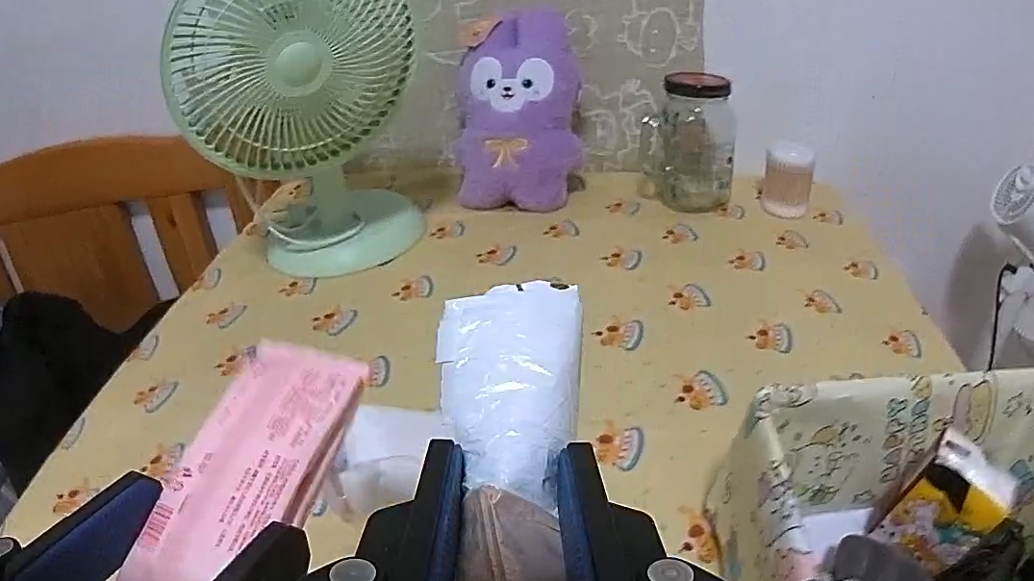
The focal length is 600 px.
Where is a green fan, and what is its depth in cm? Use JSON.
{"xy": [302, 115], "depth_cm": 43.2}
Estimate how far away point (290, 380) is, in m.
0.15
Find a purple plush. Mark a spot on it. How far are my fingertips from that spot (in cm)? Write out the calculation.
Where the fingertips would meet: pixel (513, 476), depth ≈ 12.9 cm
Purple plush: pixel (518, 115), depth ≈ 59.1 cm
Ahead = object depth - fingertip depth = 59.1 - 12.9 = 46.2 cm
Right of the fingertips ≈ 1.0 cm
Down from the fingertips ≈ -24.0 cm
Straight-line distance = √(ahead² + right² + down²) = √(46.2² + 1.0² + (-24.0)²) = 52.1 cm
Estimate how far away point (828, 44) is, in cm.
58.6
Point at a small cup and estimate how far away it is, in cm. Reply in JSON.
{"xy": [790, 168], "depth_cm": 56.5}
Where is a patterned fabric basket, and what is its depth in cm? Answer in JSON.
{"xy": [802, 423], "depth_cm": 23.8}
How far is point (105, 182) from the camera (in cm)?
75.7
